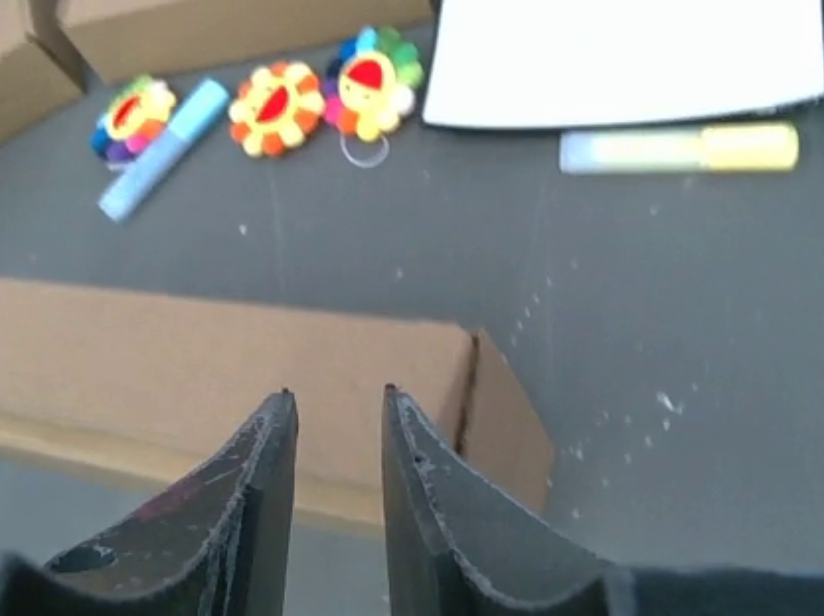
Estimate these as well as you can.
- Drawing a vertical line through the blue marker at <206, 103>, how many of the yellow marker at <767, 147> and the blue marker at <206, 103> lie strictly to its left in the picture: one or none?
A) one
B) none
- B
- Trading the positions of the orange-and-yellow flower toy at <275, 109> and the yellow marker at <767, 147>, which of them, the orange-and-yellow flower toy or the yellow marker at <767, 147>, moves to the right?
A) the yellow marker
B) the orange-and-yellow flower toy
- B
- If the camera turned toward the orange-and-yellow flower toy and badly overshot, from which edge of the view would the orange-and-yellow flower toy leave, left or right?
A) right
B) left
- A
